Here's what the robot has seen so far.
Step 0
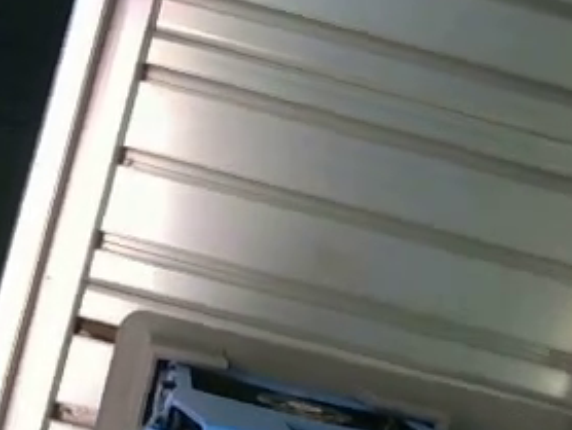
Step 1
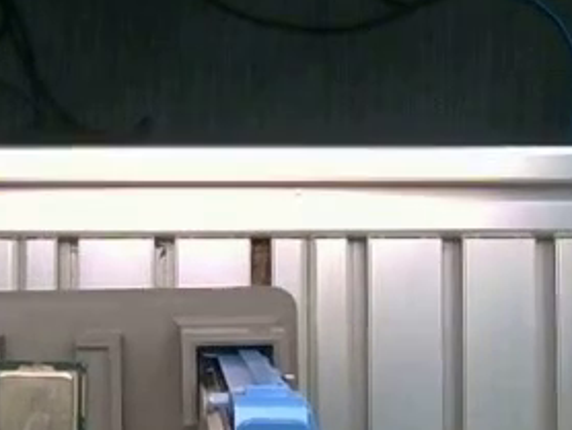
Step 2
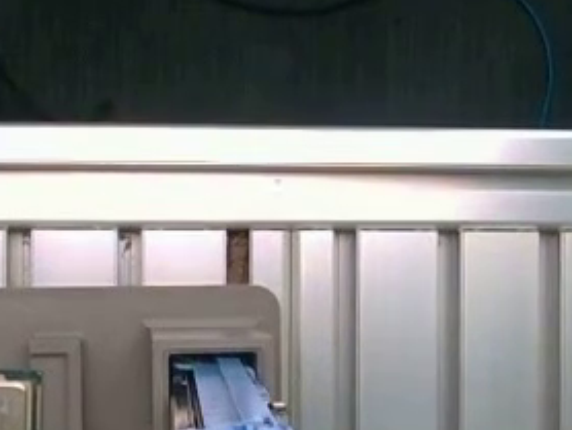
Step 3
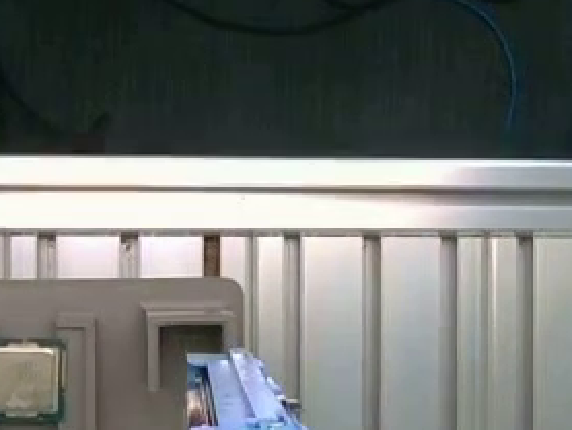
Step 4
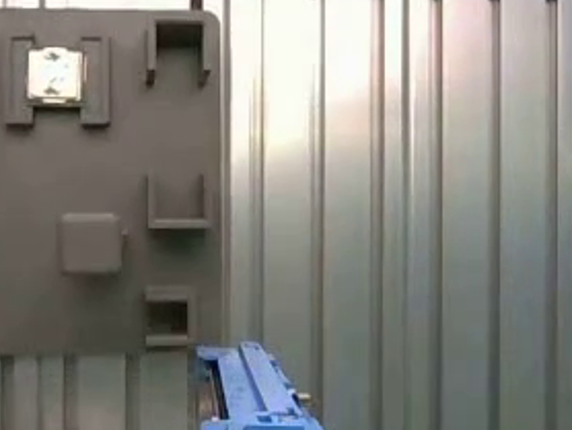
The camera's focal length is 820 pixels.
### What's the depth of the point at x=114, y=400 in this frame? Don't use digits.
fifty-one centimetres

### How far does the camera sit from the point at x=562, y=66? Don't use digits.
fifty-six centimetres

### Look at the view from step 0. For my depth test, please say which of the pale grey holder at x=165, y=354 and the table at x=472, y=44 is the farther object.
the table

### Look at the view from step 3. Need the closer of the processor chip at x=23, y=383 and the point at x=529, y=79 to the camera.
the processor chip at x=23, y=383

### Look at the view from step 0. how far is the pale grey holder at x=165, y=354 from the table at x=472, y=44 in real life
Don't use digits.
twenty centimetres

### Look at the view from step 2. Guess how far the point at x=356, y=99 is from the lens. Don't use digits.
one hundred fifteen centimetres

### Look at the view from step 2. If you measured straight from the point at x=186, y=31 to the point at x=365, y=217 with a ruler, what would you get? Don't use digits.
eighty-six centimetres

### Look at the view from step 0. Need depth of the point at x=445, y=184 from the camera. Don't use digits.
thirty-eight centimetres

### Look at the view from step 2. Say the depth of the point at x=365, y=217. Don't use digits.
thirty-one centimetres

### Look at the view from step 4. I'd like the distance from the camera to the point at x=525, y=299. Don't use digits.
fifty-six centimetres

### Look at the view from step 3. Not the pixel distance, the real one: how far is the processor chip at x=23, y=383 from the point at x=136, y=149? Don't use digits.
eighty-six centimetres

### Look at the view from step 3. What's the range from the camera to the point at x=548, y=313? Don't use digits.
forty-two centimetres

